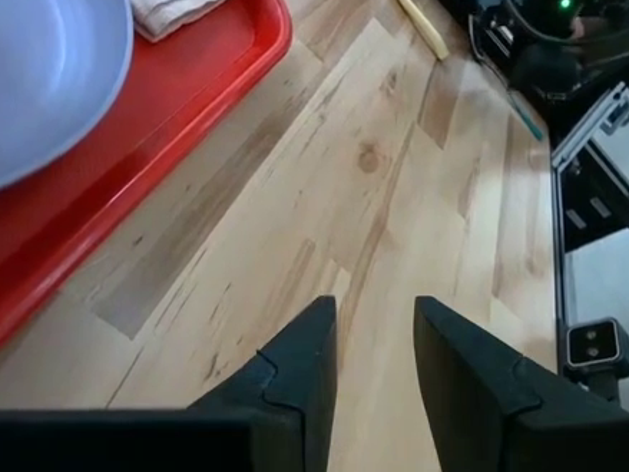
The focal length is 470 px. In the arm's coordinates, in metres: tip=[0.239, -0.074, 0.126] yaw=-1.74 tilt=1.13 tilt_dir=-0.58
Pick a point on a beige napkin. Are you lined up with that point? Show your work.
Beige napkin: at (171, 2)
Going straight down, the gripper lands at: (158, 431)
Gap right in the picture ~ -0.060 m, ignoring height (the point only appears right of the landing spot because of the viewpoint)
Gap up in the picture ~ 0.236 m
Picture right, in the arm's axes = (cos(yaw), sin(yaw)) = (cos(-1.74), sin(-1.74)) = (-0.168, -0.986)
Picture up, in the arm's axes = (-sin(yaw), cos(yaw)) = (0.986, -0.168)
Move = gap right * picture right + gap up * picture up = -0.060 * (-0.168, -0.986) + 0.236 * (0.986, -0.168) = (0.243, 0.020) m
Target = tip + move = (0.239, -0.074) + (0.243, 0.020) = (0.482, -0.054) m
Length of the move = sqrt(0.243**2 + 0.020**2) = 0.244 m
Lined up (within 0.02 m)? 0.244 >= 0.02, so no
